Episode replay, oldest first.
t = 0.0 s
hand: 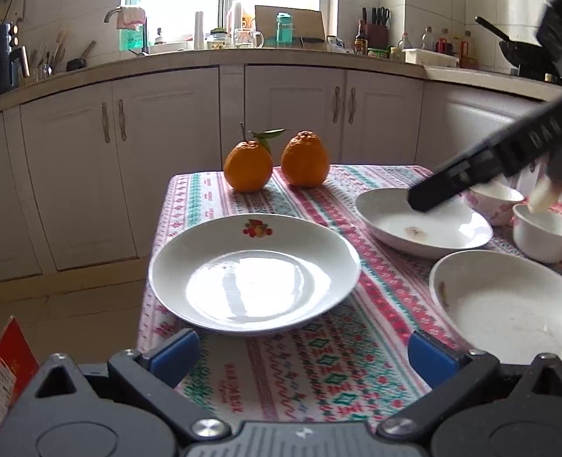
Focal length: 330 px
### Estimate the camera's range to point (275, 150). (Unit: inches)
Around 46.3 inches.

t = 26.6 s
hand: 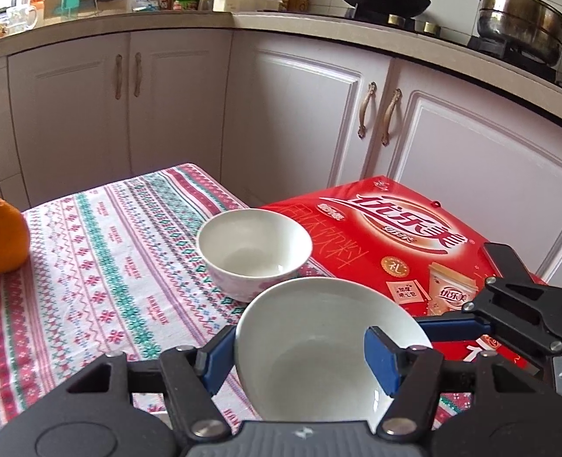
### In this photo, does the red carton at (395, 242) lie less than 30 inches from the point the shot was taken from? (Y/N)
Y

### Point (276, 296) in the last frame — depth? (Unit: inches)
It's 6.6 inches away.

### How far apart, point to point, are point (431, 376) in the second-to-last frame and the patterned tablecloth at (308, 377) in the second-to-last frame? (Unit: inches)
They're about 4.6 inches apart.

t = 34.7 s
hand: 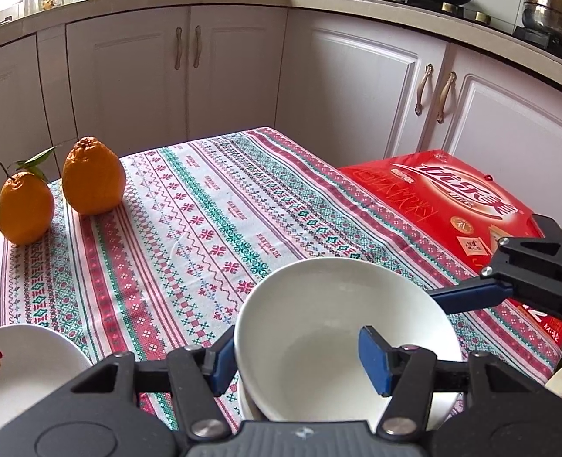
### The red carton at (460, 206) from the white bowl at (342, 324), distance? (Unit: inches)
Estimated: 15.8 inches.

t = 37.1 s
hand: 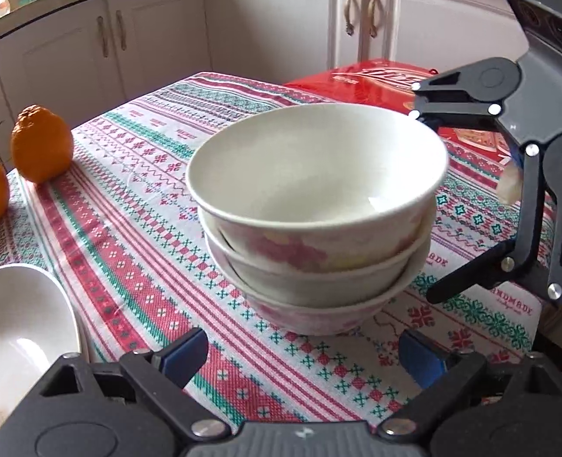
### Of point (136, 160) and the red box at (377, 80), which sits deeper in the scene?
The red box at (377, 80) is the farther one.

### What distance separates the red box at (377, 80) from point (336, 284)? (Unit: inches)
Roughly 19.8 inches in a straight line.

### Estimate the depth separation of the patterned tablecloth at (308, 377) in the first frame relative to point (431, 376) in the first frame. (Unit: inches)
Depth difference is 4.0 inches.

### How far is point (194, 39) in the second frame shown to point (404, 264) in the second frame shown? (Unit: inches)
Looks like 37.7 inches.

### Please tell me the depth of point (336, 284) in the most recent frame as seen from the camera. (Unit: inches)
Its depth is about 4.4 inches.

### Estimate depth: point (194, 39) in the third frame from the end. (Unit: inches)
Roughly 36.1 inches.

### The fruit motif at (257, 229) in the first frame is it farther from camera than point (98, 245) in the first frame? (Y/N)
N

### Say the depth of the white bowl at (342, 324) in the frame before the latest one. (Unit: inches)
Approximately 6.9 inches.

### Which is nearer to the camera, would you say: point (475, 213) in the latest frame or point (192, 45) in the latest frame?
Closer: point (475, 213) in the latest frame

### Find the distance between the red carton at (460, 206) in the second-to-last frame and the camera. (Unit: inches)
18.5 inches, roughly.

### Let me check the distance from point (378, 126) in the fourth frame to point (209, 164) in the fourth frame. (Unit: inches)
~3.5 inches

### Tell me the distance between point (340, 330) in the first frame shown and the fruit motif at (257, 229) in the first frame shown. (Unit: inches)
They're about 6.1 inches apart.

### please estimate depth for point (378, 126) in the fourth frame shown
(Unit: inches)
Somewhere near 6.5 inches.

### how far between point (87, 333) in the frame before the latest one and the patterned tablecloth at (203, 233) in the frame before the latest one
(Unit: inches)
Best guess: 6.4 inches.

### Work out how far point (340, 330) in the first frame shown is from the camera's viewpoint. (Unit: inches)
About 9.5 inches from the camera.

